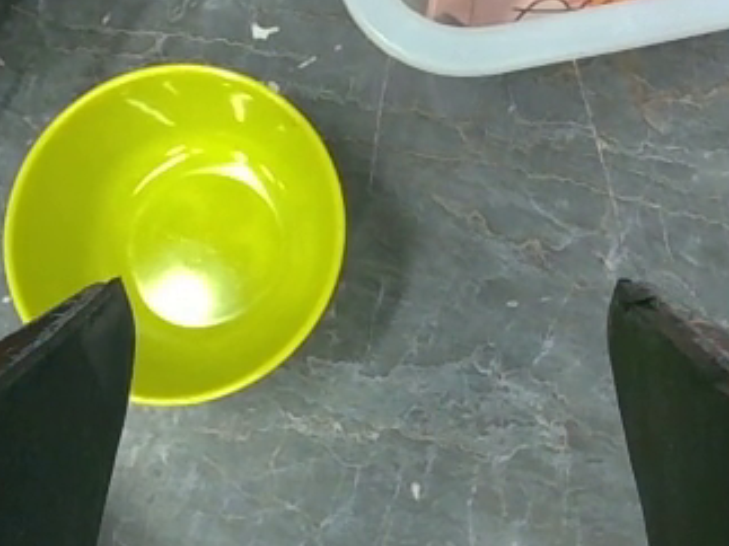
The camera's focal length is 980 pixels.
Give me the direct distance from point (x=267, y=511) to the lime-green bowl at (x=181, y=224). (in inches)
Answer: Estimated: 4.3 inches.
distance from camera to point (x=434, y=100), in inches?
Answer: 14.6 inches.
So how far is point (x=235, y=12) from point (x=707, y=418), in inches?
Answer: They're about 12.4 inches apart.
